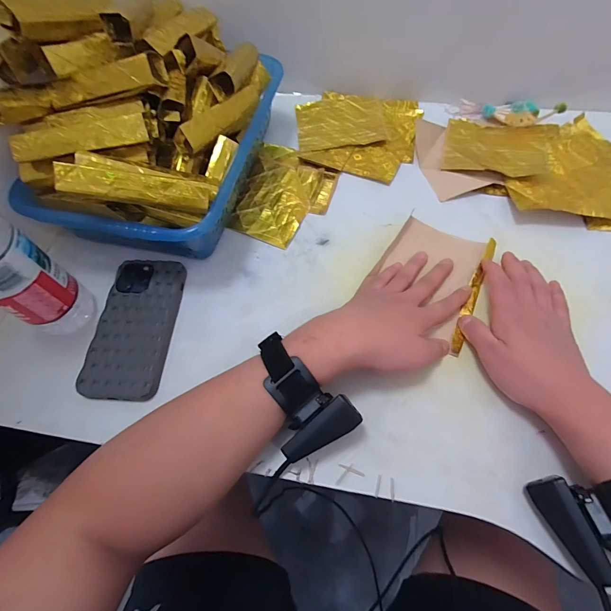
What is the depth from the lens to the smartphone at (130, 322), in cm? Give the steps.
Opposite edges: (148, 260), (111, 400)
True size parallel to the image plane ~ 16.0 cm
Size in the image = sqrt((148 - 111)**2 + (400 - 260)**2) = 145 px
Focal length ~ 350 px
Distance from the camera = focal length * true size / size in the image = 350 * 16.0 / 145 = 38.6 cm
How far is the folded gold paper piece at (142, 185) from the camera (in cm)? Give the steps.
Opposite edges: (54, 177), (210, 199)
True size parallel to the image plane ~ 15.2 cm
Size in the image = sqrt((210 - 54)**2 + (199 - 177)**2) = 158 px
Distance from the camera = focal length * true size / size in the image = 350 * 15.2 / 158 = 33.7 cm
